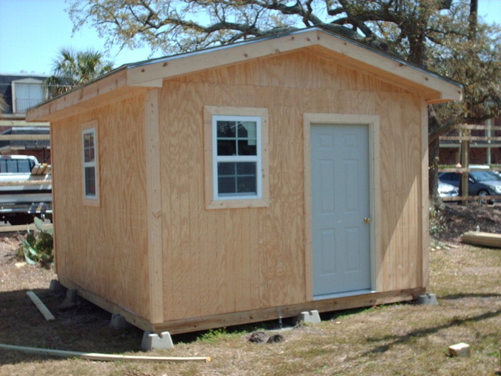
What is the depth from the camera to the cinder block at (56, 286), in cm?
1020.3
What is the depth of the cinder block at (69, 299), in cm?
900.0
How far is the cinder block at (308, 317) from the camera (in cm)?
735.5
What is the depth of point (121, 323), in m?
7.469
